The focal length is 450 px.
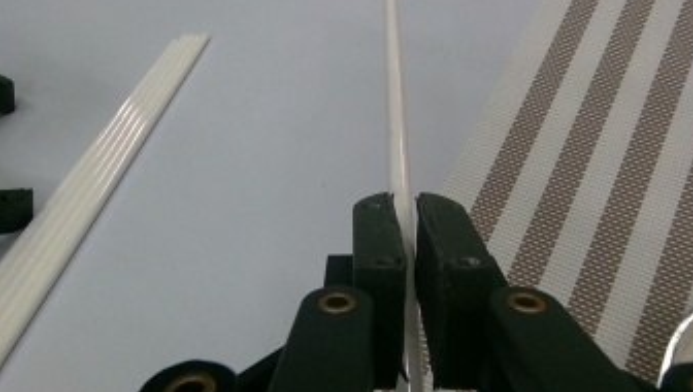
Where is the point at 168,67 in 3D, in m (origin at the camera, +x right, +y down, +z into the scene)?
(-0.099, -0.072, 0.255)

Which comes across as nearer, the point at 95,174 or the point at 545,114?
the point at 545,114

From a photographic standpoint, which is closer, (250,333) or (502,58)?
(250,333)

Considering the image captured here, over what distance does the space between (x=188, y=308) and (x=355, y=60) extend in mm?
141

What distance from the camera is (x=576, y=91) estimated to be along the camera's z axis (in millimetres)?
190

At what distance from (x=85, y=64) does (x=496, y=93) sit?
0.786 ft

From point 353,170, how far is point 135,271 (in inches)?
4.28

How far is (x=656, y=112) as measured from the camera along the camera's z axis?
0.18 meters

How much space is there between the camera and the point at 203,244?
0.20 m

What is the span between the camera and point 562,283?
158 mm

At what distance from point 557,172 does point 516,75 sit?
52 mm

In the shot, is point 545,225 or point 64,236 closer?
point 545,225

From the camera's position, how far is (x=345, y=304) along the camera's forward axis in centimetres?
7.3

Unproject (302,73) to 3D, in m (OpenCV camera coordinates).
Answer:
(-0.022, -0.063, 0.233)

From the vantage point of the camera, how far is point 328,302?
2.89 inches

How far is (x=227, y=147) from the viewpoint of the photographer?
0.22 meters

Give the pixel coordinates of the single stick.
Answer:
[392,89]

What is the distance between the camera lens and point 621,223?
0.530 ft
